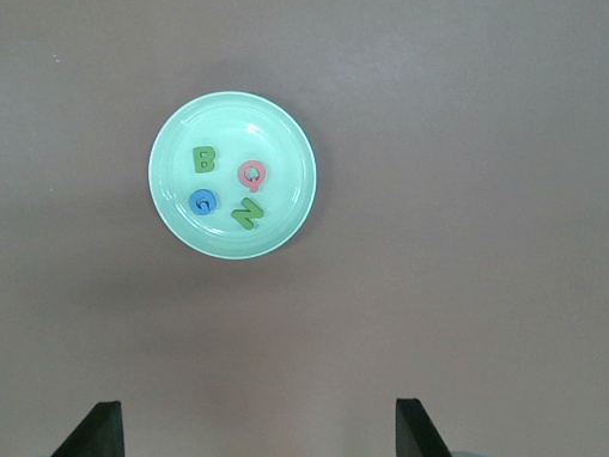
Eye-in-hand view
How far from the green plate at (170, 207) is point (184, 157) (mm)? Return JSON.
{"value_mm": 63}

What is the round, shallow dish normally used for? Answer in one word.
Eating

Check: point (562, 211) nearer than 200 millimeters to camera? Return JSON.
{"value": false}

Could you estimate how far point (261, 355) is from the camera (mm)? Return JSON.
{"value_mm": 626}

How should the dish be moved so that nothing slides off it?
Keep it level and move slowly

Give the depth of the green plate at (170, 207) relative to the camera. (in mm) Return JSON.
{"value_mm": 560}

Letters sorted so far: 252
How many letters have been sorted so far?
252 letters

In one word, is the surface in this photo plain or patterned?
Plain

